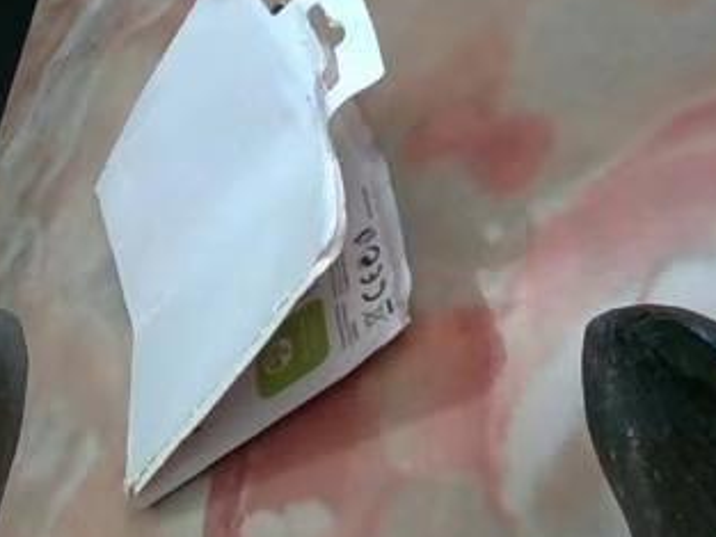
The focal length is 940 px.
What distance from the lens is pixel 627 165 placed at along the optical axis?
0.18 m

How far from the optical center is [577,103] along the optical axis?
195 millimetres

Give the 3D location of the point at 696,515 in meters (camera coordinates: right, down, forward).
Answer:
(0.029, 0.021, 0.084)

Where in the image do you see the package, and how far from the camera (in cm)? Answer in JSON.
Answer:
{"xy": [257, 241], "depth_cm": 20.5}

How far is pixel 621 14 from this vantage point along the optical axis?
0.656 feet

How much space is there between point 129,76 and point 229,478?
0.21m

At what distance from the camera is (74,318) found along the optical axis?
29.5 centimetres

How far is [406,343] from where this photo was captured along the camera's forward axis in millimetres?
193

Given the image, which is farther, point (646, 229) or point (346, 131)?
point (346, 131)

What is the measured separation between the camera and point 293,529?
18.8 centimetres

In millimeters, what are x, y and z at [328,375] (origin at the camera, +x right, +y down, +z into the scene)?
(-7, 23, 201)

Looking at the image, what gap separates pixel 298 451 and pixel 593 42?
0.11 metres

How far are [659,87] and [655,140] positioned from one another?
0.01m

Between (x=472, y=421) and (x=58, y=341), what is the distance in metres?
0.17

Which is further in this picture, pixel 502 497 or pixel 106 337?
pixel 106 337

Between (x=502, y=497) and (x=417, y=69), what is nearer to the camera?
(x=502, y=497)

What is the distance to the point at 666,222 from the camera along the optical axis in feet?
0.55

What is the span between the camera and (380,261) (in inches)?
8.24
